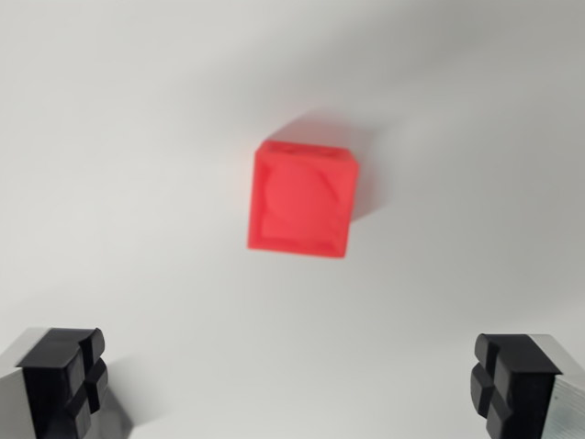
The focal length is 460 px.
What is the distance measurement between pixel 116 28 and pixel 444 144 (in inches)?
7.99

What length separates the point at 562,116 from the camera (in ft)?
0.907

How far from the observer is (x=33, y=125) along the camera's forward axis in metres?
0.284

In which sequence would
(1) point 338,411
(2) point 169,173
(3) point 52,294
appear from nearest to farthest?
(2) point 169,173, (3) point 52,294, (1) point 338,411

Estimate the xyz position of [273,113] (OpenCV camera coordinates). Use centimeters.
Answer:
(-1.2, -6.4, 27.9)

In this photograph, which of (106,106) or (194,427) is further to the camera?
(194,427)

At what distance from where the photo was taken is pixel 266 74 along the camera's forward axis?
0.273 m

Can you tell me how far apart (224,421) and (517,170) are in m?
0.265

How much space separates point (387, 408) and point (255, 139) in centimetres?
21.4

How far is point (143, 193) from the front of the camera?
295mm

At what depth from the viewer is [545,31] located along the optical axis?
0.862ft

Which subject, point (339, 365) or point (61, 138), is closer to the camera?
point (61, 138)

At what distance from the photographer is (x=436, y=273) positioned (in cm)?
30.7

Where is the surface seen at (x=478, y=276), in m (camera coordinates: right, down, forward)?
(0.123, 0.038, 0.307)

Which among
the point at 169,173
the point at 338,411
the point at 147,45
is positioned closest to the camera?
the point at 147,45

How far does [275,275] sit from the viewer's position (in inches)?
12.17

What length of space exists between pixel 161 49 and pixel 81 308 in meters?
0.178

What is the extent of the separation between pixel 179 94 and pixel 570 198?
24.9cm

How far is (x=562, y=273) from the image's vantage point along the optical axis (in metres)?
0.306

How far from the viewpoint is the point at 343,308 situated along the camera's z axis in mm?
315

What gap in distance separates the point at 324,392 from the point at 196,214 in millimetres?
157

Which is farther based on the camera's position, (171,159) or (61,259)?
(61,259)

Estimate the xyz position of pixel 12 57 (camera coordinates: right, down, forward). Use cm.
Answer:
(-16.1, -9.4, 27.3)
